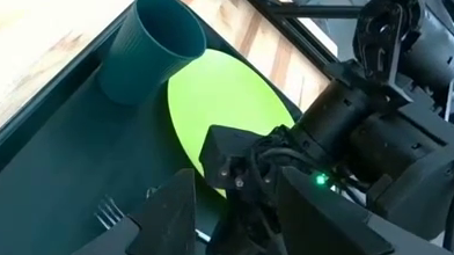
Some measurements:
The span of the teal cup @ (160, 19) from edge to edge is 2.6 inches.
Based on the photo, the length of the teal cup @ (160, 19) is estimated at 4.7 inches.
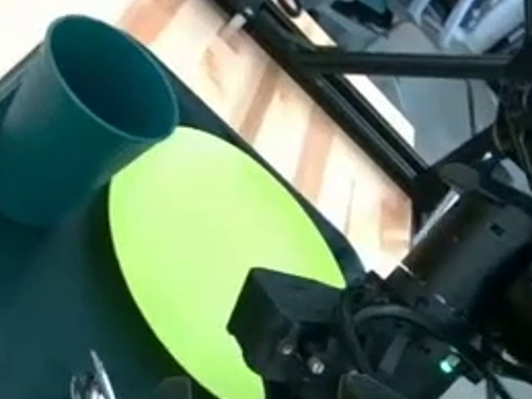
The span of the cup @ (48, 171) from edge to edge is 2.7 inches.
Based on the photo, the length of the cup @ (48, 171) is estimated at 4.7 inches.
